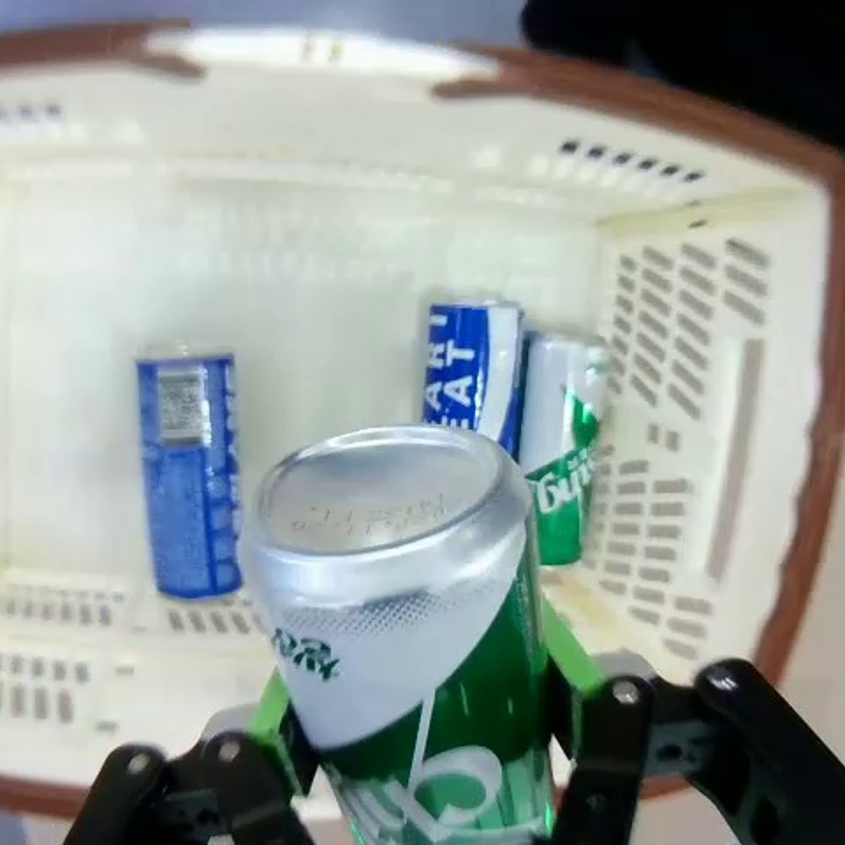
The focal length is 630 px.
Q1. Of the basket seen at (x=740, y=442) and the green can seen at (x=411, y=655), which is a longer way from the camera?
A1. It's the basket.

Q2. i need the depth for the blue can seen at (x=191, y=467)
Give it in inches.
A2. That's 12.1 in.

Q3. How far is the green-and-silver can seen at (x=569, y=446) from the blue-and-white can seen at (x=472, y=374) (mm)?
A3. roughly 68 mm

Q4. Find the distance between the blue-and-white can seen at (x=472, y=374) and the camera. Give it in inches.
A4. The camera is 12.4 in from the blue-and-white can seen at (x=472, y=374).

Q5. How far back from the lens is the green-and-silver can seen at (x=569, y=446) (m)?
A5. Estimated at 0.334 m.

